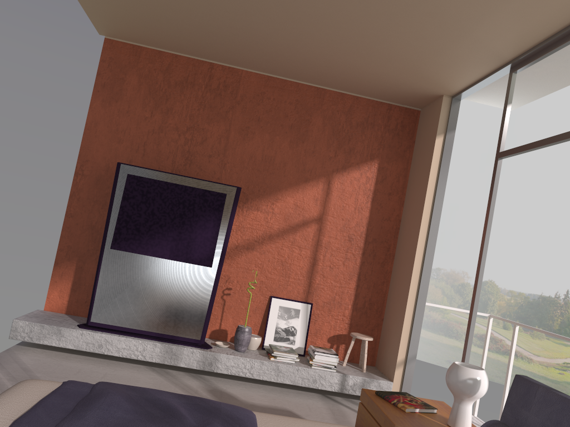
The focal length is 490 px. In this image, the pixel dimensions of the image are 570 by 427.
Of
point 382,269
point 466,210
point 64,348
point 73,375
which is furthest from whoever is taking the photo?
point 466,210

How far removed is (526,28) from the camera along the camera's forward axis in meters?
3.41

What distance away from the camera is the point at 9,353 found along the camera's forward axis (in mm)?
4262

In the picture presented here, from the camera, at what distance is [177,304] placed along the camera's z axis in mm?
4665

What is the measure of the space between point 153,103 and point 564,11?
12.3 ft

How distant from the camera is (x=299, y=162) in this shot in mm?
5340

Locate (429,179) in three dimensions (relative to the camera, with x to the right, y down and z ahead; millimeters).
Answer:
(1434, -340, 4900)

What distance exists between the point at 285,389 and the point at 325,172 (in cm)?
228

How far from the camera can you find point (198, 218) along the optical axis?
477cm

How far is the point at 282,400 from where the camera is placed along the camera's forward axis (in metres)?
4.45

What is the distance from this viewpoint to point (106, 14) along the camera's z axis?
4.57 meters

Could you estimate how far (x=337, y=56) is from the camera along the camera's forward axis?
4530mm

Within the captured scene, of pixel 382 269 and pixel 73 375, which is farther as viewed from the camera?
pixel 382 269

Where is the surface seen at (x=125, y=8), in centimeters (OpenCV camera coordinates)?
(-141, -181, 435)

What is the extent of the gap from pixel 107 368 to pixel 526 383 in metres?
3.45

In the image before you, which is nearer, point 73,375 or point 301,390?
point 73,375

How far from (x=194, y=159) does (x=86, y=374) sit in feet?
7.59

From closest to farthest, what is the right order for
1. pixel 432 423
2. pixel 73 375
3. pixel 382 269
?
pixel 432 423 → pixel 73 375 → pixel 382 269

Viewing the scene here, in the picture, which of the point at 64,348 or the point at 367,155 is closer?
the point at 64,348

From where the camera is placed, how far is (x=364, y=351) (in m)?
5.00

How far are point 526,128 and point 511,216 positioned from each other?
3731 millimetres

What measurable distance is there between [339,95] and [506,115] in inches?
76.9

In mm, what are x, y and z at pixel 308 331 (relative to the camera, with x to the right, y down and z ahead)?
(249, 1245, 5195)
